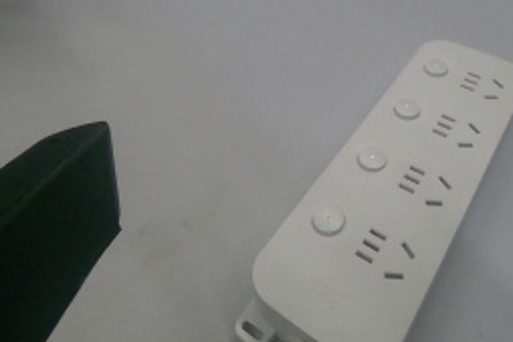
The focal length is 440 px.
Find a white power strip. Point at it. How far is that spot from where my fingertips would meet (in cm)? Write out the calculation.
Where the fingertips would meet: pixel (316, 132), depth ~ 11.2 cm
White power strip: pixel (352, 253), depth ~ 18.9 cm
Forward = object depth - fingertip depth = 18.9 - 11.2 = 7.7 cm
Right of the fingertips ~ 2.2 cm
Down from the fingertips ~ 5.7 cm
Straight-line distance = sqrt(forward**2 + right**2 + down**2) = sqrt(7.7**2 + 2.2**2 + 5.7**2) = 9.8 cm
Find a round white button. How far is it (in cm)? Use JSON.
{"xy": [435, 67], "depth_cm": 27.0}
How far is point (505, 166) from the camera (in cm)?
25.6
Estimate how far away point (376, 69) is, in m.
0.32
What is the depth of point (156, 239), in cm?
23.2
